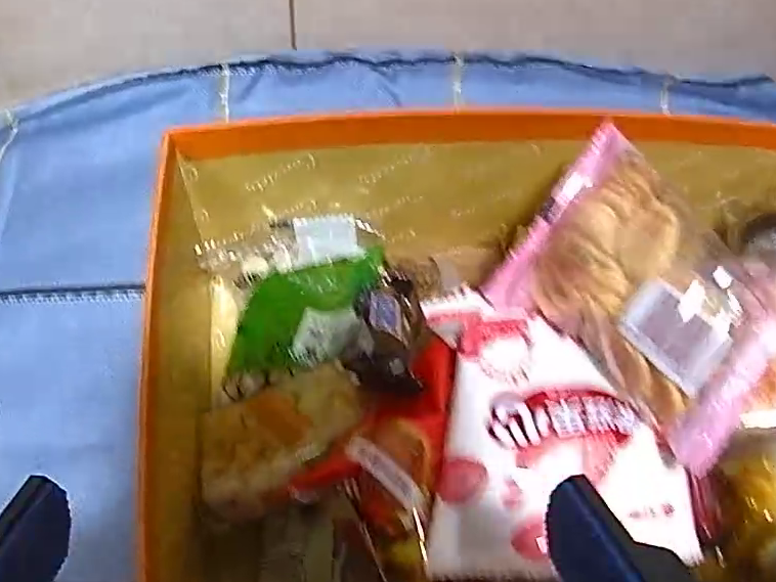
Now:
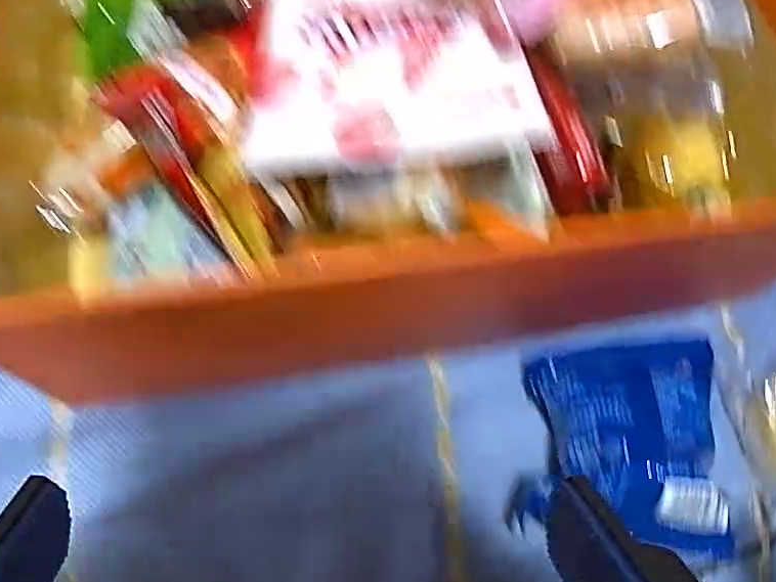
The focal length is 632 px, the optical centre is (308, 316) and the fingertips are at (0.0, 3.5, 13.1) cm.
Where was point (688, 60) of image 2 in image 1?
out of view
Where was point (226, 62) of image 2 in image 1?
[416, 453]
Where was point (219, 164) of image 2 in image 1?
[401, 547]
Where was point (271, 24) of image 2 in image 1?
[462, 413]
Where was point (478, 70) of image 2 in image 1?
[645, 480]
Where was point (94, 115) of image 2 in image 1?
[258, 428]
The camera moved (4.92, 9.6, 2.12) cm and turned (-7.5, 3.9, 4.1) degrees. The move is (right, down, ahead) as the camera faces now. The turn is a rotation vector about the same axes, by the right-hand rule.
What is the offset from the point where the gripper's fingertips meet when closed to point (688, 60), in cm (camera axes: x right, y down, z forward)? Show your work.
Match in image 1: out of view, so can't triangulate
Depth by eye ≈ 18.7 cm
Right of the camera ≈ 14.0 cm
Down from the camera ≈ -9.4 cm
From the fingertips = (right, down, depth) - fingertips = (14.0, -9.4, 18.7) - (0.0, 3.5, 13.1) = (14.0, -12.9, 5.6) cm
Between the fingers? no
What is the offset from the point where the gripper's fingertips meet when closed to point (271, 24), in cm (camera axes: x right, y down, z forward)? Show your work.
Match in image 1: (462, 413)
Lens distortion: too large to triangulate
Depth by eye ≈ 18.4 cm
Right of the camera ≈ -1.2 cm
Down from the camera ≈ -9.2 cm
From the fingertips = (right, down, depth) - fingertips = (-1.2, -9.2, 18.4) - (0.0, 3.5, 13.1) = (-1.2, -12.7, 5.3) cm
Between the fingers? no
